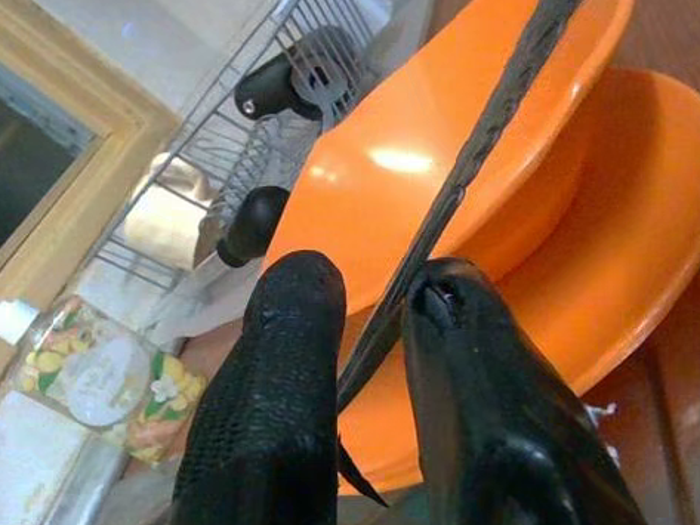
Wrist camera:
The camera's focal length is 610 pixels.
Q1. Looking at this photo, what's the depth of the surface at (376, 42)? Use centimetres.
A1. about 62.1 centimetres

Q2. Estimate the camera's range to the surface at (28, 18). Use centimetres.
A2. about 67.6 centimetres

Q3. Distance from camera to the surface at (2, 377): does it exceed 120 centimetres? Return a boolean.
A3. false

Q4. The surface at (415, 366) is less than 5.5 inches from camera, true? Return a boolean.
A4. true

